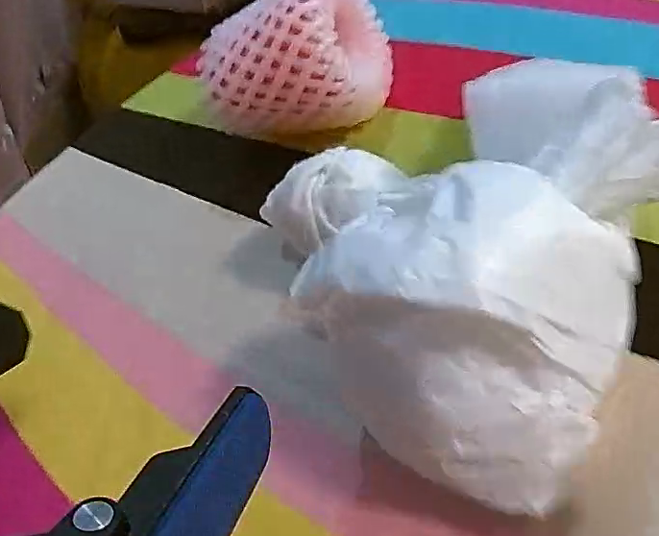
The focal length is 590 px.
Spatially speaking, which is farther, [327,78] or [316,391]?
[327,78]

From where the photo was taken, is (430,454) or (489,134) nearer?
(430,454)

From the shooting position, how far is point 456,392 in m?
0.118

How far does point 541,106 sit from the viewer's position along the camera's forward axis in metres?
0.156

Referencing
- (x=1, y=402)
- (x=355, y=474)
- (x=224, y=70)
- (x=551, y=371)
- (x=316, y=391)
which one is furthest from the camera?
(x=224, y=70)

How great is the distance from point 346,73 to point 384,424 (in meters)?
0.171

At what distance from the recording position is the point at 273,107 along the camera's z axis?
10.50 inches

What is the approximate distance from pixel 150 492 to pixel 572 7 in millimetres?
360

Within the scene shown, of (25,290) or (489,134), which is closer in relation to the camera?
(489,134)

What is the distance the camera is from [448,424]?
11.9cm

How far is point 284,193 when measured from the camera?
207 millimetres

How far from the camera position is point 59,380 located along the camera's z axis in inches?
9.01

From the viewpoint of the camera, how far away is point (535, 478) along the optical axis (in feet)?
0.383

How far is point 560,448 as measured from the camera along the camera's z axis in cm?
11.6

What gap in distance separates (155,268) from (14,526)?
12.7cm

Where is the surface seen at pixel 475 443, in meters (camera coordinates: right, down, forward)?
(0.029, 0.037, 0.117)

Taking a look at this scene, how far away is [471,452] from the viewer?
0.392ft

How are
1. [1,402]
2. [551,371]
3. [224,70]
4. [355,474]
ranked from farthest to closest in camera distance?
1. [224,70]
2. [1,402]
3. [355,474]
4. [551,371]

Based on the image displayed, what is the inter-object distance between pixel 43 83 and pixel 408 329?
162.0 cm

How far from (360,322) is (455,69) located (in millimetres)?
217

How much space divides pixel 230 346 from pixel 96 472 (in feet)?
0.225

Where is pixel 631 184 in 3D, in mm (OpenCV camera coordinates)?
(77, -21, 138)

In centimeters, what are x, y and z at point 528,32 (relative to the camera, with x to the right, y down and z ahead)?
(11.2, -13.9, 31.5)
